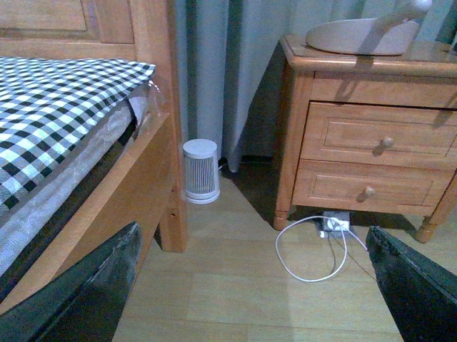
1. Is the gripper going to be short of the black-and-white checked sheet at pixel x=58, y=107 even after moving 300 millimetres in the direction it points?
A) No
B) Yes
A
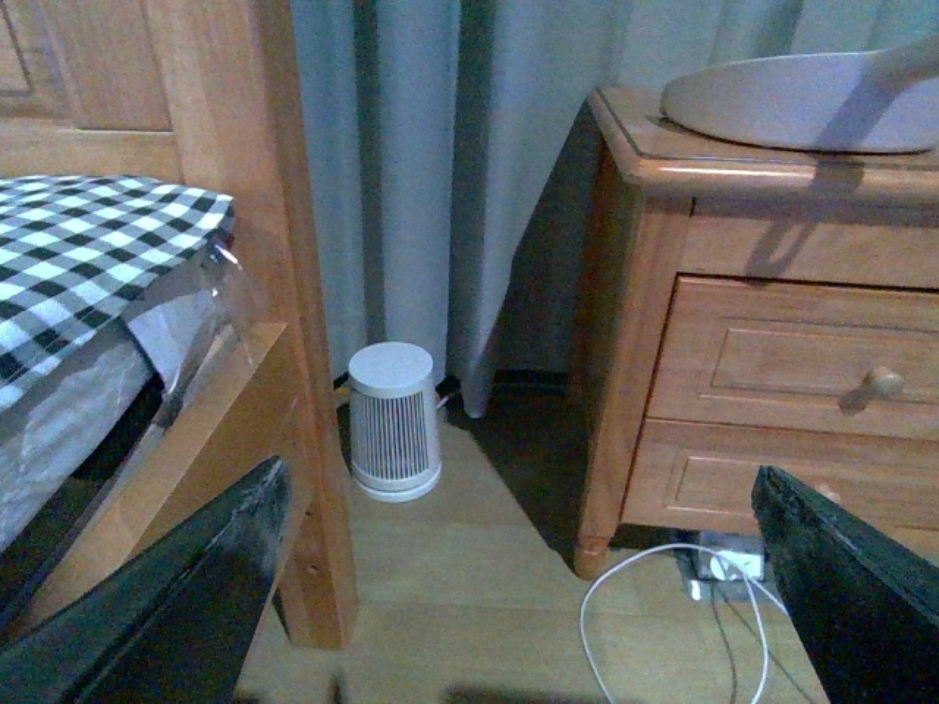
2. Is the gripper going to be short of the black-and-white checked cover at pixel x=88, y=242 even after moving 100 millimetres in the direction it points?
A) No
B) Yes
B
